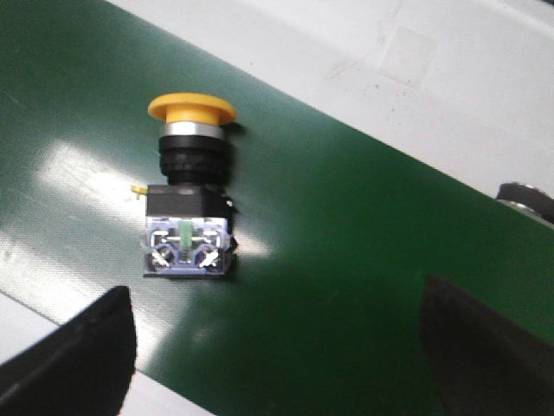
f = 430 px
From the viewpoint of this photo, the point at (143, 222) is 21.0 cm away.
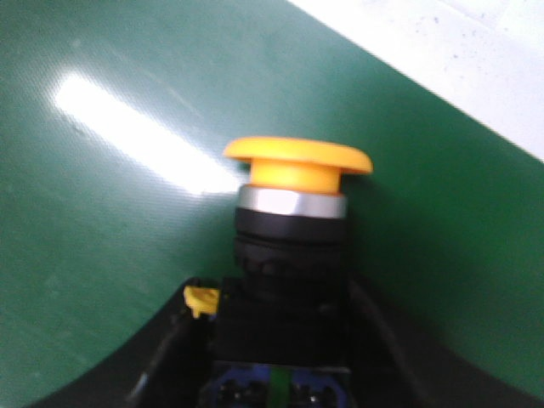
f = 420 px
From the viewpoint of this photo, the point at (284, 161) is 10.0 cm away.
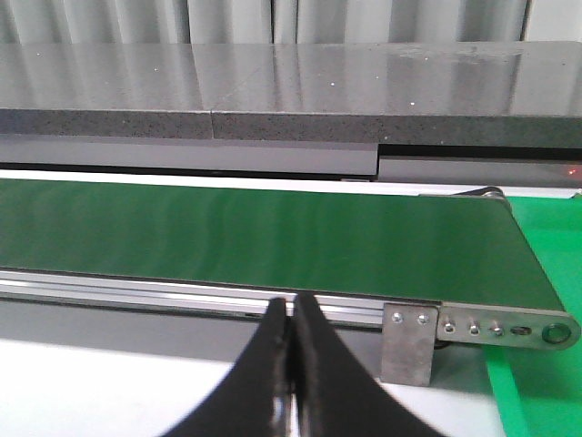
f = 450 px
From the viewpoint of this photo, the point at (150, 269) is 32.7 cm away.
